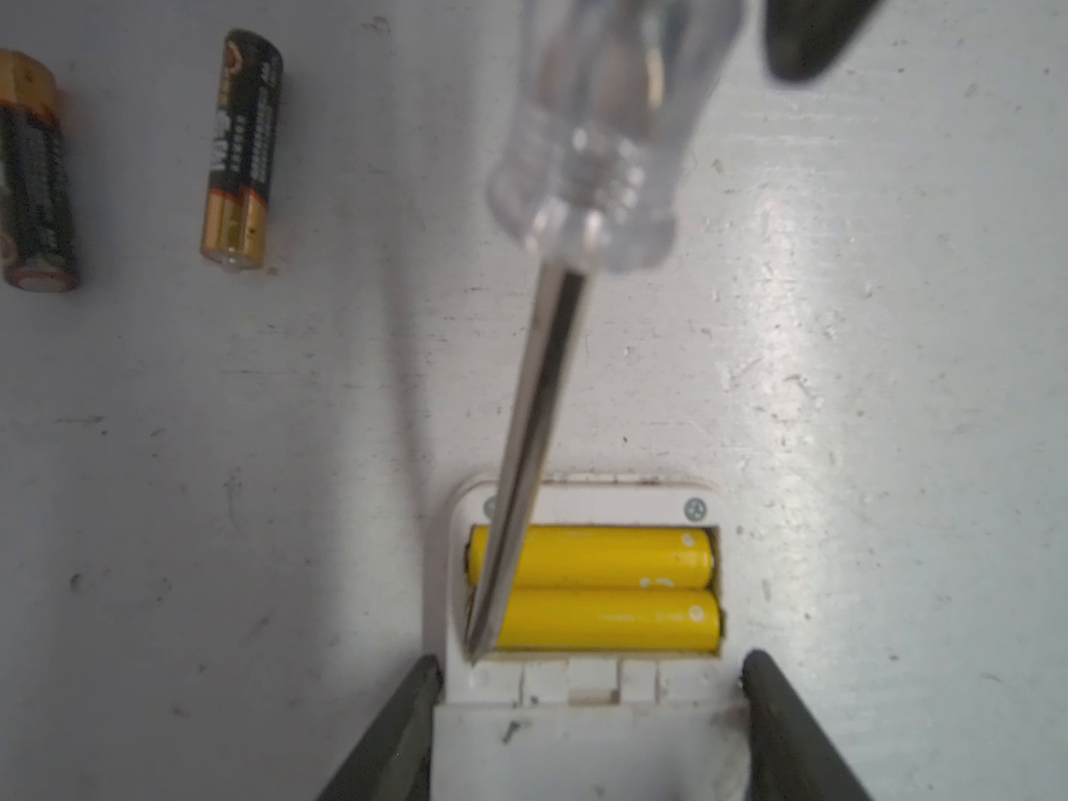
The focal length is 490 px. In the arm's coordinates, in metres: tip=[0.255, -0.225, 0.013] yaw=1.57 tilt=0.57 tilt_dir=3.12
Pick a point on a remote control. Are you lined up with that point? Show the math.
Remote control: at (588, 744)
Where the gripper would land: (573, 686)
Gap right in the image: about 0.002 m
Gap up in the image: about -0.003 m
Image right, in the arm's axes = (cos(yaw), sin(yaw)) = (cos(1.57), sin(1.57)) = (0.001, 1.000)
Image up, in the arm's axes = (-sin(yaw), cos(yaw)) = (-1.000, 0.001)
Move = gap right * image right + gap up * image up = 0.002 * (0.001, 1.000) + (-0.003) * (-1.000, 0.001) = (0.003, 0.002) m
Goal = tip + move = (0.255, -0.225) + (0.003, 0.002) = (0.258, -0.223) m
Length of the move = sqrt(0.003^2 + 0.002^2) = 0.004 m
Lined up (within 0.02 m)? 0.004 < 0.02, so yes
